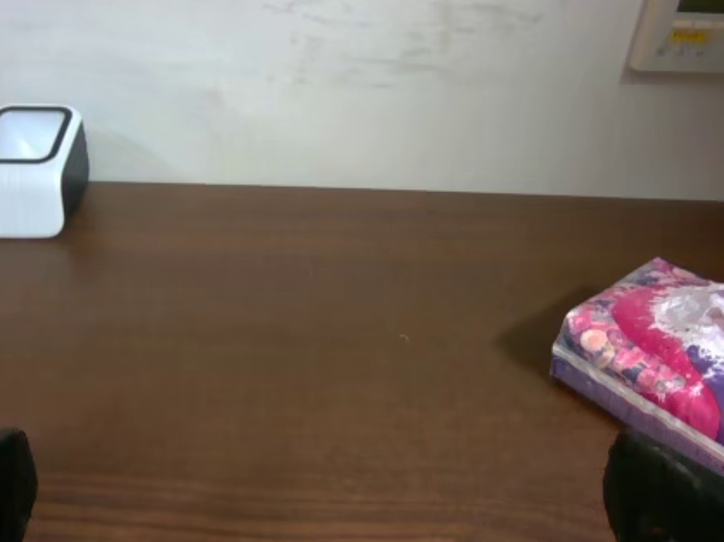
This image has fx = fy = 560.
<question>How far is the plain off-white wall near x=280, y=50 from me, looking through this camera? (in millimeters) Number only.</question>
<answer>550</answer>
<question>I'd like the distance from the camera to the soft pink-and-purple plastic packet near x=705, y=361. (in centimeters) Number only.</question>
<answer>31.2</answer>
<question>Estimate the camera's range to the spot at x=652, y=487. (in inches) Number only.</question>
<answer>3.4</answer>
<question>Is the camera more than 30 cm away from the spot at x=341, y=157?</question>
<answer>yes</answer>
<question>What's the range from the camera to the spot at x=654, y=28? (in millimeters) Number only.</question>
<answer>566</answer>
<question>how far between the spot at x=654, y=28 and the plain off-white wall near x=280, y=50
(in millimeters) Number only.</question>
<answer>367</answer>
